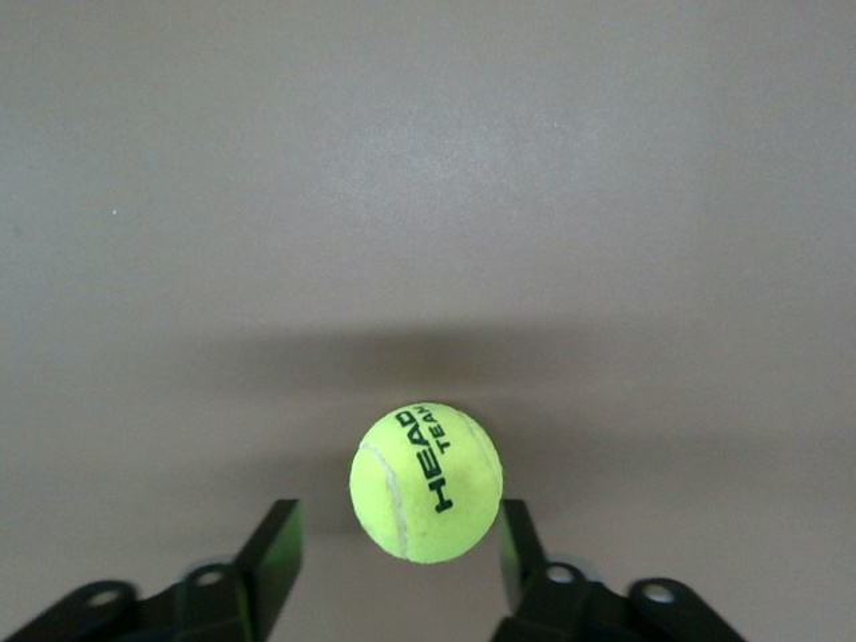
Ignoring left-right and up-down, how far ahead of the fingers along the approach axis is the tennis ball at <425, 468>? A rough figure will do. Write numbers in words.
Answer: Three centimetres
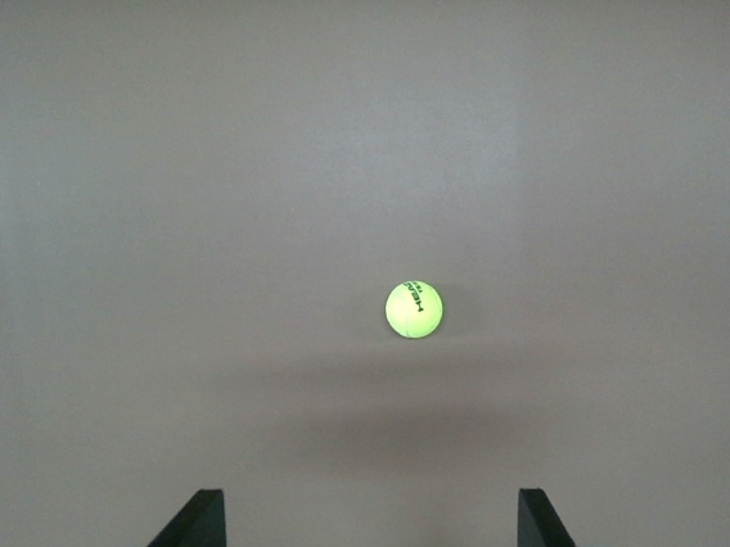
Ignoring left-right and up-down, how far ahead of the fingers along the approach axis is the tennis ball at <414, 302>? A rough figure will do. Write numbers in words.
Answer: Forty centimetres
